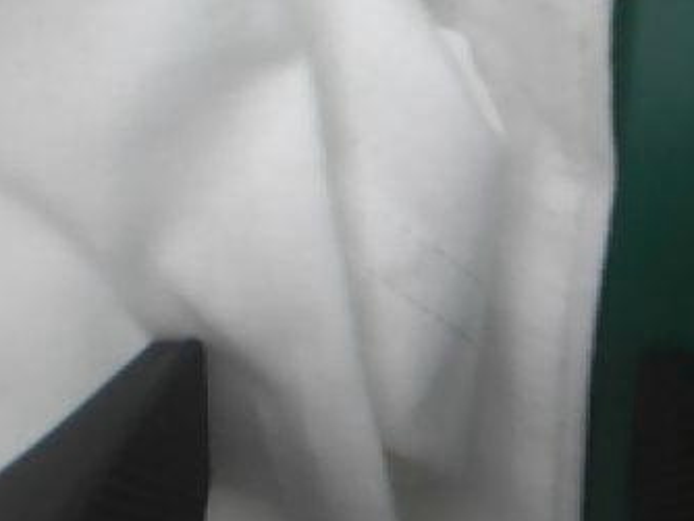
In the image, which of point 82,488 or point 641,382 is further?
point 641,382

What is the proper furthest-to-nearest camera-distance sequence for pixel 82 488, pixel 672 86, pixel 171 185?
1. pixel 171 185
2. pixel 672 86
3. pixel 82 488

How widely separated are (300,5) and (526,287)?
4.6 cm

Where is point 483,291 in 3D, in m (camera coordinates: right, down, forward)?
(0.017, 0.004, 0.130)

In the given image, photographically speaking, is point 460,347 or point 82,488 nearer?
point 82,488

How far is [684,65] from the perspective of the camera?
0.362ft

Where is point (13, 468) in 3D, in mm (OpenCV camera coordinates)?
(-29, 18, 94)

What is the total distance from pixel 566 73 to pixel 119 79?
0.06 m

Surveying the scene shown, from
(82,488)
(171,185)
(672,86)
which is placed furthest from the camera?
(171,185)

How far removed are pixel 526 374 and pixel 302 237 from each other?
3.4cm

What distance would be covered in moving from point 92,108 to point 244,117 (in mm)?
25

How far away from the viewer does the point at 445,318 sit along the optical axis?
0.13m

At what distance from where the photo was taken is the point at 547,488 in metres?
0.14

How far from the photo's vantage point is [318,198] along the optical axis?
0.13m

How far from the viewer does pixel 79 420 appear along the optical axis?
0.333ft

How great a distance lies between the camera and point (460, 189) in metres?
0.13

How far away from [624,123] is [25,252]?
95 millimetres

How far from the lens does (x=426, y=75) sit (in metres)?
0.12

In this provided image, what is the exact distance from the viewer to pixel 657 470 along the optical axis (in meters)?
0.11

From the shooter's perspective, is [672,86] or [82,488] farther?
[672,86]

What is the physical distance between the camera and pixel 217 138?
13.6 centimetres

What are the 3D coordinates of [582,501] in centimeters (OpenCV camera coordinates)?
(3.0, 3.1, 13.4)

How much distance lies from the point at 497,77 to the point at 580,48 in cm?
1.2
